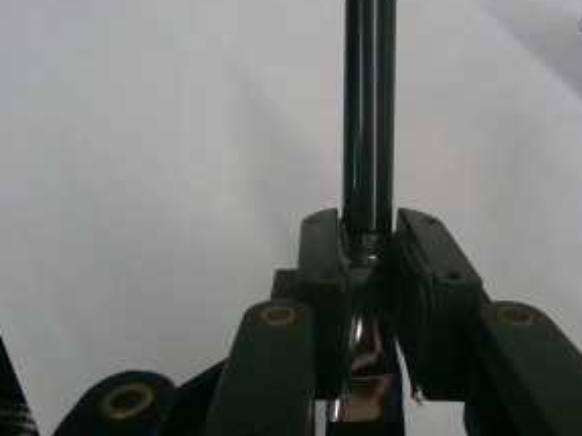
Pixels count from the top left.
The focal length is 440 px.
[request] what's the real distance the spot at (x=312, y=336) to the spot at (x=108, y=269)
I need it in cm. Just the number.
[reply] 14.2
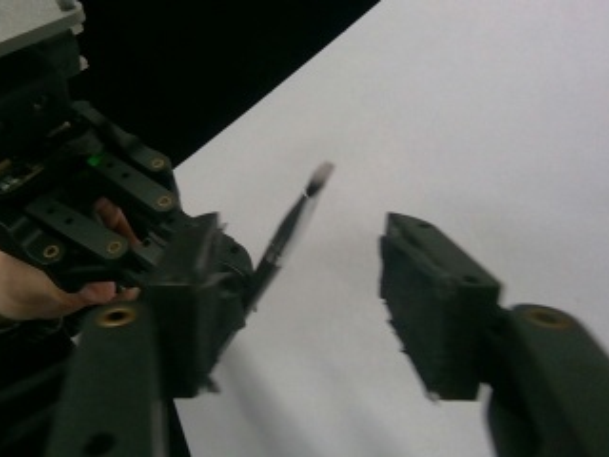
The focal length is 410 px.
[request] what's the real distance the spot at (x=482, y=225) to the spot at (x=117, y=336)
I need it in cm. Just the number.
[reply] 22.6
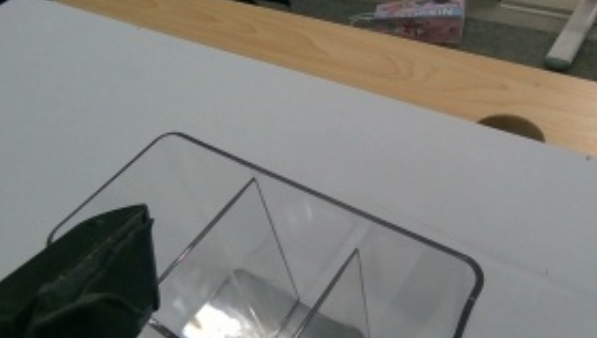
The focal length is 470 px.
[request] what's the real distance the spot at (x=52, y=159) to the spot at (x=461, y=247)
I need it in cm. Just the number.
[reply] 28.7
